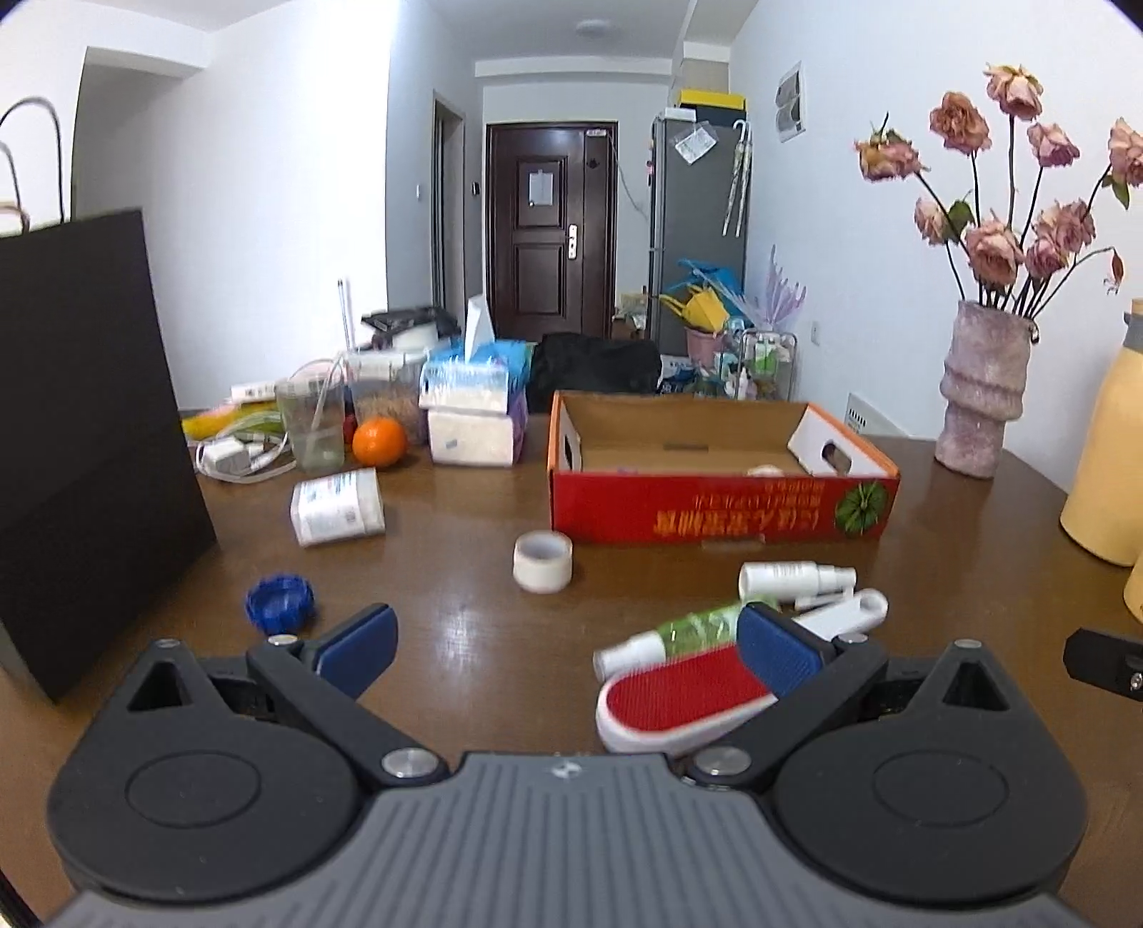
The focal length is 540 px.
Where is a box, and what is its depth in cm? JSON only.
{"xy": [605, 487], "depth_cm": 43.1}
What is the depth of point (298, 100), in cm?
214.5
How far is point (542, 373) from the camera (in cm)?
192.5
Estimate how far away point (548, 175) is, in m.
4.237
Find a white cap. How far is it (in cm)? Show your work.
Location: (641, 652)
Opposite edges: (594, 667), (663, 644)
Apparent size = √((663 - 594)² + (667 - 644)²) = 73 px
True size ≈ 4.4 cm
Distance = focal length · true size / apparent size = 540 · 4.4 / 73 = 32.5 cm
